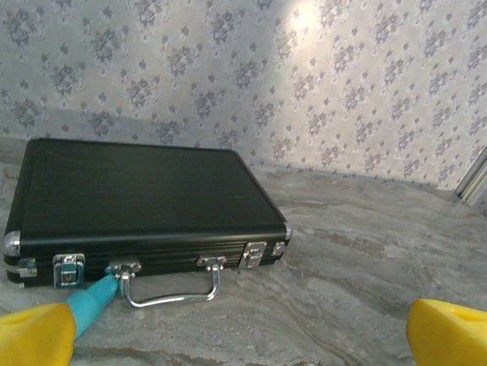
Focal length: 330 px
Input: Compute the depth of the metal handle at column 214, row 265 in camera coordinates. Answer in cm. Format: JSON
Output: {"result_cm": 36.5}
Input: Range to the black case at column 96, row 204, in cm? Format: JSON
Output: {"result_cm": 34.7}
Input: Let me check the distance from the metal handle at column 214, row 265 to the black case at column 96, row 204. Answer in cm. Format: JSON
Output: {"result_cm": 14.1}
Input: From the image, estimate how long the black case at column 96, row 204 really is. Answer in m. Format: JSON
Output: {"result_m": 0.292}
